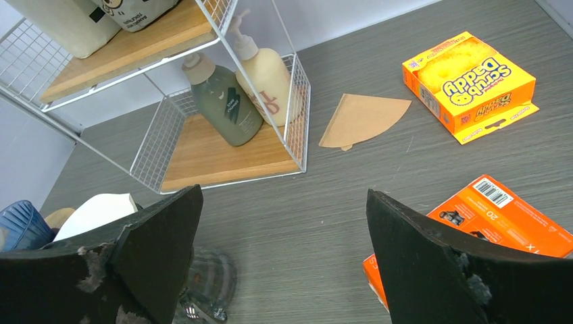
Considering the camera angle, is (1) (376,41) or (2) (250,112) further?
(1) (376,41)

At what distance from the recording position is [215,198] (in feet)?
1.667

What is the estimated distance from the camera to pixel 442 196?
0.359m

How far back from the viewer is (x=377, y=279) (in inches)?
12.48

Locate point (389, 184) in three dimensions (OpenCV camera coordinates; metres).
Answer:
(0.138, 0.029, 0.396)

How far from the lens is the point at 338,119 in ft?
1.614

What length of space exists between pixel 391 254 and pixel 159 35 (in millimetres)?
341

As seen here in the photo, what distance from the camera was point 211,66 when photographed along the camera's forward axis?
0.433 meters

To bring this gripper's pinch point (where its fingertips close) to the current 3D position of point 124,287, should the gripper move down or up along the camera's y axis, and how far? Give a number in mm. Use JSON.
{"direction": "down", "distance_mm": 18}

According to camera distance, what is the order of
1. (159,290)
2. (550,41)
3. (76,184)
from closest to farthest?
(159,290) < (550,41) < (76,184)

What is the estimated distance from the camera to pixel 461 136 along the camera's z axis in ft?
1.267

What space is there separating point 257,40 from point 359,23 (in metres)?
0.221

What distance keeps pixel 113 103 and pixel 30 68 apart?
19.1 cm

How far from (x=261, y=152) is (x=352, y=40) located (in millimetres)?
305

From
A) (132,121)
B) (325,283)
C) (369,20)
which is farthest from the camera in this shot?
(132,121)

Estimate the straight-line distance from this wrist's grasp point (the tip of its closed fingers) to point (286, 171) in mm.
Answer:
318

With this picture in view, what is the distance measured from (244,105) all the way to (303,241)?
241mm

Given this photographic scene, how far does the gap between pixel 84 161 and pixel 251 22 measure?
56.9 centimetres

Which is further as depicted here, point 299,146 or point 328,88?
point 328,88

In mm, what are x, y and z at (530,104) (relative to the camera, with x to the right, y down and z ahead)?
(313, -75, 373)

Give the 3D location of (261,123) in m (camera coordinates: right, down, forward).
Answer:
(-0.048, -0.072, 0.536)

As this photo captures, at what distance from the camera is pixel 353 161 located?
0.438 m

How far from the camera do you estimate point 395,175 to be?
0.400m

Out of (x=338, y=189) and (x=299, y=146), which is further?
(x=299, y=146)

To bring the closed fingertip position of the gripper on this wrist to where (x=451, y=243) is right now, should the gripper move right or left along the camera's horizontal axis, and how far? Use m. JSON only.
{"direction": "right", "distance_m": 0.048}

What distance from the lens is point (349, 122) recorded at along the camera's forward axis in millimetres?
479

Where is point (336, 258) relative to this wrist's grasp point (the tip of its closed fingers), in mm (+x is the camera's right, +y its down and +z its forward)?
(64, 104, 221)
